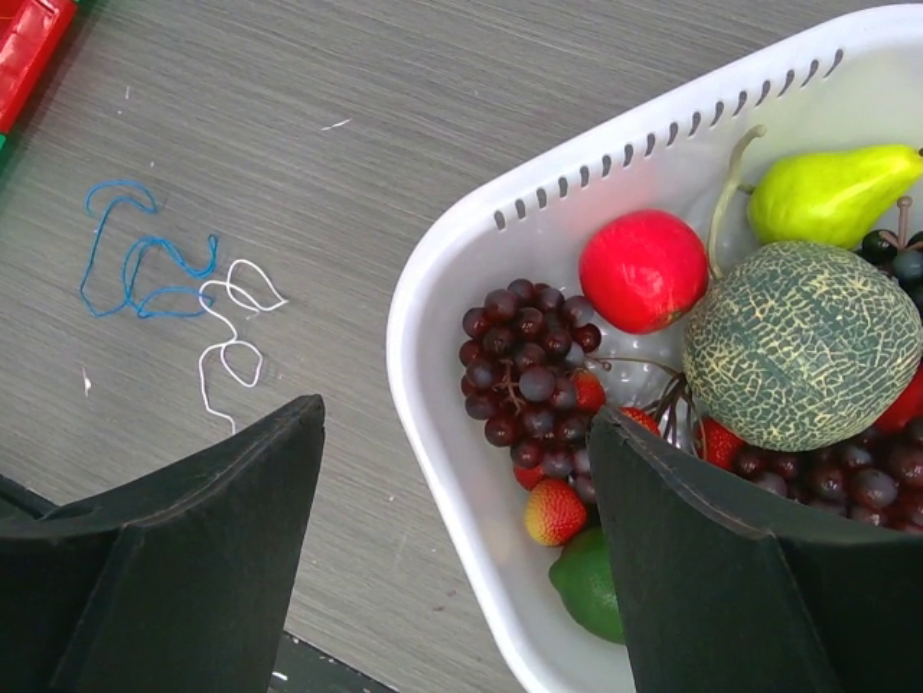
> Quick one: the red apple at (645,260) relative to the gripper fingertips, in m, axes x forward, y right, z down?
[0.188, 0.112, -0.069]
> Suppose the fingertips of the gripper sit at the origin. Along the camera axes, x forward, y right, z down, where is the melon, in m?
[0.129, 0.171, -0.018]
